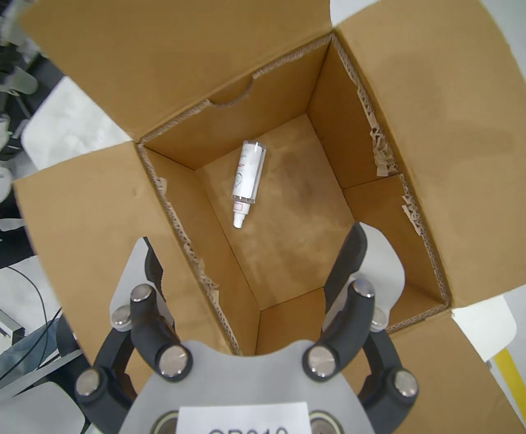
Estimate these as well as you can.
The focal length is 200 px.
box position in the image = <411, 122>
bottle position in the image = <248, 180>
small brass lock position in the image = Not in frame
